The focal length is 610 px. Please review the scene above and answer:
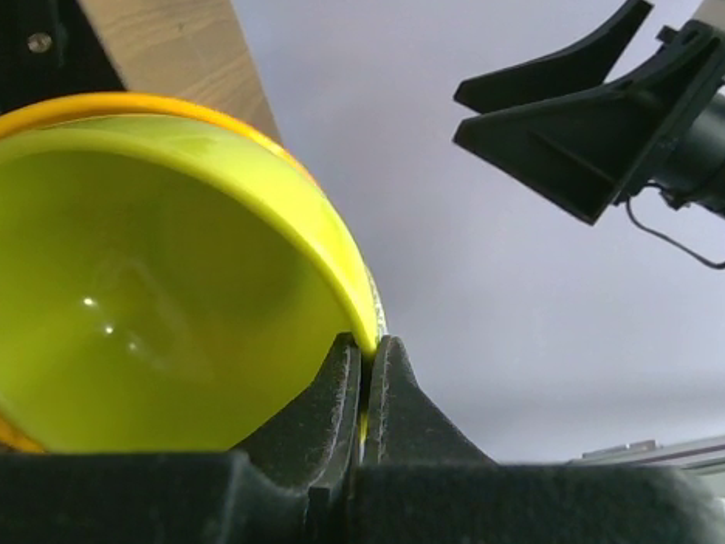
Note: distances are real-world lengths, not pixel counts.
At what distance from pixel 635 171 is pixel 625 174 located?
1.8 centimetres

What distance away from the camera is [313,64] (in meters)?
0.587

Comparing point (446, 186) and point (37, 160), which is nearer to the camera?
point (37, 160)

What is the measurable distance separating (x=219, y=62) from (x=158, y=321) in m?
0.352

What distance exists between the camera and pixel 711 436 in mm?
762

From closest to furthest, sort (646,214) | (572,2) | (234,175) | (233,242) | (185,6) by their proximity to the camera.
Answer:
(234,175) < (233,242) < (185,6) < (572,2) < (646,214)

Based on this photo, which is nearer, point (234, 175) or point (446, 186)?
point (234, 175)

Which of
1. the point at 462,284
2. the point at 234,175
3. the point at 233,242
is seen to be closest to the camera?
the point at 234,175

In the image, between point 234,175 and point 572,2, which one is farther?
point 572,2

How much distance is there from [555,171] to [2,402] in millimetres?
245

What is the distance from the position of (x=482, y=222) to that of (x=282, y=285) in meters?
0.512

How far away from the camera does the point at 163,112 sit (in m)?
0.153

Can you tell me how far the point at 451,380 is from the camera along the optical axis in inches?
29.90

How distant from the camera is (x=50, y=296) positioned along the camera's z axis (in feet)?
0.551

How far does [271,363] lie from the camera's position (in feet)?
0.590

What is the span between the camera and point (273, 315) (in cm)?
17.7

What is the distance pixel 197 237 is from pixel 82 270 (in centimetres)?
3.2

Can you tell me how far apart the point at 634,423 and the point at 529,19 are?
0.520 m

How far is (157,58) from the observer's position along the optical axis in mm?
386

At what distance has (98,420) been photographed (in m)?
0.173

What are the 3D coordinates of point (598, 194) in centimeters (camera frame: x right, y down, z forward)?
(11.6, -3.8, 29.2)

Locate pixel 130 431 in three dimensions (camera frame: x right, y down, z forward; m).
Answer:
(-0.066, 0.045, 0.176)

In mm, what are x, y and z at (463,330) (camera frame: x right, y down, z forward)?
(122, 71, 724)
